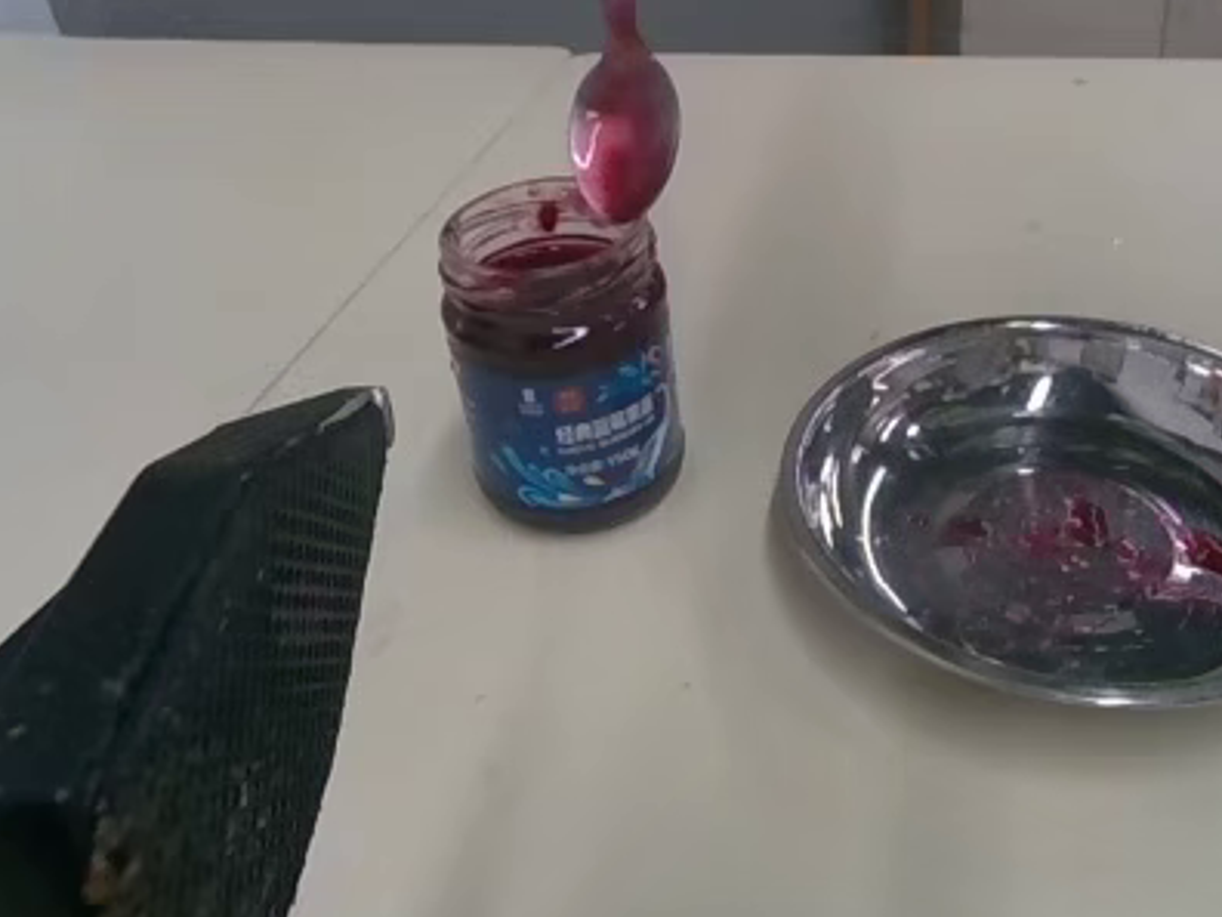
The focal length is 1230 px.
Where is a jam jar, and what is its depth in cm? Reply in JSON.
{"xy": [556, 294], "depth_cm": 28.1}
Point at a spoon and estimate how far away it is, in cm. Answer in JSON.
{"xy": [624, 128], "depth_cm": 25.4}
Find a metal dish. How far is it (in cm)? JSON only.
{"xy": [1013, 489], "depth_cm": 31.3}
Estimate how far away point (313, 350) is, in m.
0.41
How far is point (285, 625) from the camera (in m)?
0.08
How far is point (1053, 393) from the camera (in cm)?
32.6
